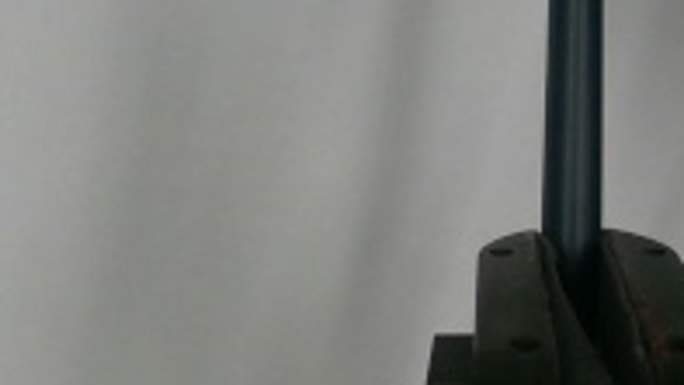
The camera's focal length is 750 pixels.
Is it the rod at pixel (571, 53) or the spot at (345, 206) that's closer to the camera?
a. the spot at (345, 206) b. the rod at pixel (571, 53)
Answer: b. the rod at pixel (571, 53)
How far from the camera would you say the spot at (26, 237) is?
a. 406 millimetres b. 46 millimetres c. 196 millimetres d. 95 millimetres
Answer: c. 196 millimetres
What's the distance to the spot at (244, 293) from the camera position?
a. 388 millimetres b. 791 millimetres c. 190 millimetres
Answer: c. 190 millimetres
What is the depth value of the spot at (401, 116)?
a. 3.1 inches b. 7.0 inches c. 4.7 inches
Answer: b. 7.0 inches
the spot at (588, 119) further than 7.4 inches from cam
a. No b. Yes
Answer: a. No
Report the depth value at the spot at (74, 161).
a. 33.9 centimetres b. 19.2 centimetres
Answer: b. 19.2 centimetres
